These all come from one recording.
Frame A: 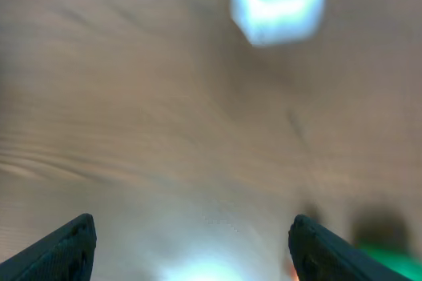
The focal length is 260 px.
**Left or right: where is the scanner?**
Right

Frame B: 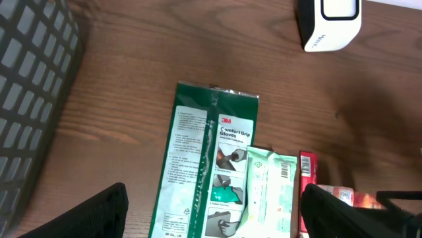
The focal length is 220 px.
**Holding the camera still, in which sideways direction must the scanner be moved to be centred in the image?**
Left

